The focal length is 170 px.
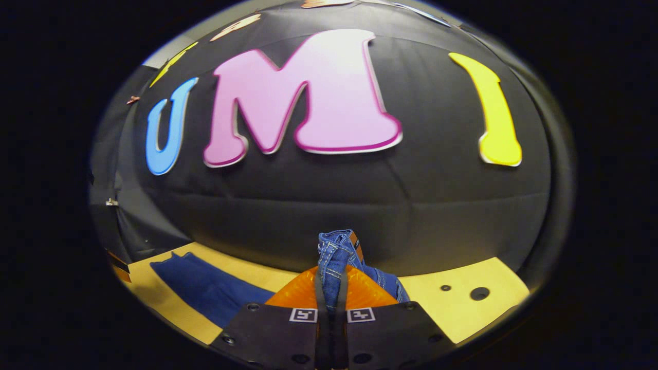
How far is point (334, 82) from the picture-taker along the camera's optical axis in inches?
10.11

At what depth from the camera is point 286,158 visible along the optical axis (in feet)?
1.01

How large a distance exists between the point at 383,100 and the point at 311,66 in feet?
0.58

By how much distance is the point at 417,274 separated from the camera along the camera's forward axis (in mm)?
373

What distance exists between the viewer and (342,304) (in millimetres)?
75

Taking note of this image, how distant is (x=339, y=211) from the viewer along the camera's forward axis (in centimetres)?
32.6

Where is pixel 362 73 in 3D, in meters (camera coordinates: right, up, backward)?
(0.063, 0.258, -0.243)

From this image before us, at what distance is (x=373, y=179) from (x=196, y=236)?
69.1cm

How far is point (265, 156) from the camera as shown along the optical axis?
316mm

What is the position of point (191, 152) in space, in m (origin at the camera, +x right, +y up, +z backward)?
(-0.423, 0.125, -0.359)

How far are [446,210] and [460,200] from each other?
4.1cm

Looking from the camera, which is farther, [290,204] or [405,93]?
[290,204]

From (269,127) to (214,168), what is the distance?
0.688ft

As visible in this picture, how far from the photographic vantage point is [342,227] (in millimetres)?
338

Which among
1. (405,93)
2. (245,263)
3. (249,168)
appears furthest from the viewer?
(245,263)

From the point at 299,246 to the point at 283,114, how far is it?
348mm

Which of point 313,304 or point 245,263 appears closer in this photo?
point 313,304

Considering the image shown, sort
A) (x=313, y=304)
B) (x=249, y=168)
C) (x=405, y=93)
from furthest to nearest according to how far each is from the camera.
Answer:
(x=249, y=168), (x=405, y=93), (x=313, y=304)

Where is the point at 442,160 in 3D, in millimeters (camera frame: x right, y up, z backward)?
(216, 62, -259)

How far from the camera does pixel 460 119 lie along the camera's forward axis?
23.1 centimetres

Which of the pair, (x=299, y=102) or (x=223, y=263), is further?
(x=223, y=263)

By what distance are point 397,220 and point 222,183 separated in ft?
1.41

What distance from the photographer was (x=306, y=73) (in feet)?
0.85
